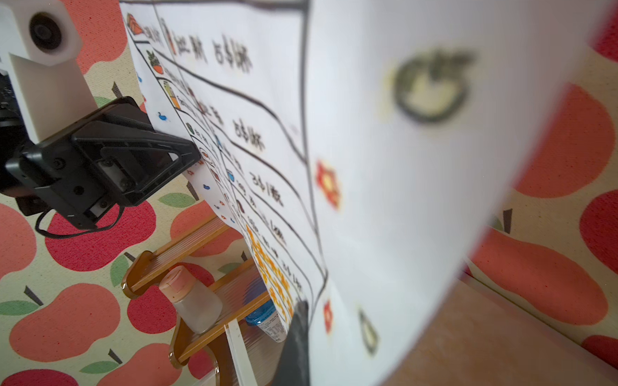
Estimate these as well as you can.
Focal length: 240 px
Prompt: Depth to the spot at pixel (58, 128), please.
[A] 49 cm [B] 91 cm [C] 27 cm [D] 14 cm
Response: [D]

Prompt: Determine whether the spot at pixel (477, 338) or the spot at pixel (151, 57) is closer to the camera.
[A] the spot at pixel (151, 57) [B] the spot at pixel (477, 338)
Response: [A]

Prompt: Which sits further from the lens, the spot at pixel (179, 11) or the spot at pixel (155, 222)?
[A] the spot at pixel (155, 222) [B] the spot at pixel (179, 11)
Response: [A]

